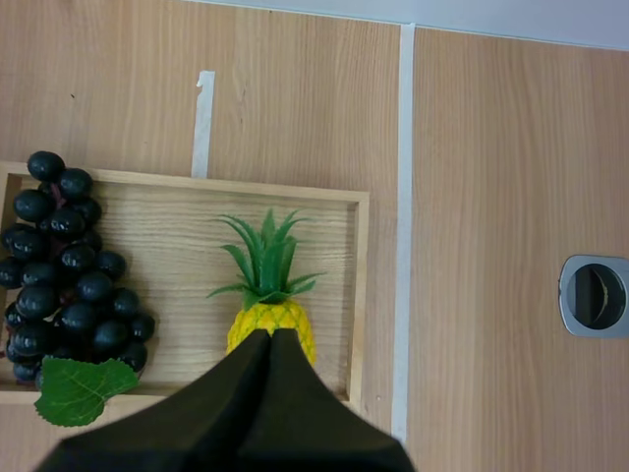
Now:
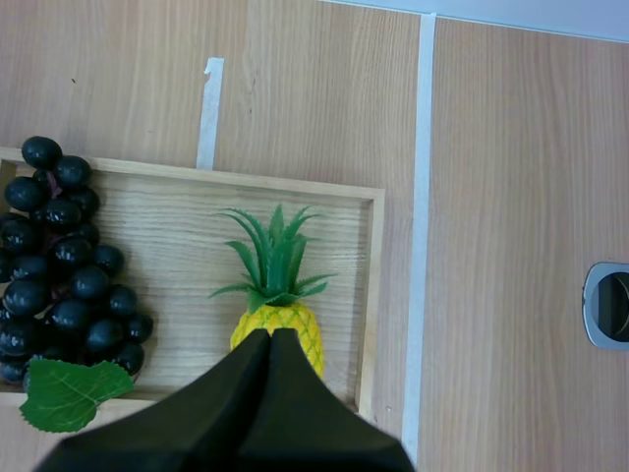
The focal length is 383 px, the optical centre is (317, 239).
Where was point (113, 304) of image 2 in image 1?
[117, 306]
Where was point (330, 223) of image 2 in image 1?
[319, 225]
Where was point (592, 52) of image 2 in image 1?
[562, 57]
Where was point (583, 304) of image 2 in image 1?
[559, 295]
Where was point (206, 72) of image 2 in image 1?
[198, 85]
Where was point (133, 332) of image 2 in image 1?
[136, 332]
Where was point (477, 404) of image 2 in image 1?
[461, 391]
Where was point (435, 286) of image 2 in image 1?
[420, 282]
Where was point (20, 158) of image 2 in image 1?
[25, 172]
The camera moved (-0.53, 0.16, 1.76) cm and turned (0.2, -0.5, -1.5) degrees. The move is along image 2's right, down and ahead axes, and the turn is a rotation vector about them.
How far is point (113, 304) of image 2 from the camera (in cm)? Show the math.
In image 1: (117, 306)
Lens distortion: small
Without the rotation = (117, 306) rotated by (-0.2, 0.5, 1.5) degrees = (119, 302)
Shift in x = 119 − 113 = 6 px, too small to triangulate
Depth by eye ≈ 23.0 cm
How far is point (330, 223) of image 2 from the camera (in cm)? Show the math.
In image 1: (319, 225)
Lens distortion: small
Without the rotation = (319, 225) rotated by (-0.2, 0.5, 1.5) degrees = (323, 226)
Shift in x = 323 − 330 = -7 px, too small to triangulate
Depth by eye ≈ 27.8 cm
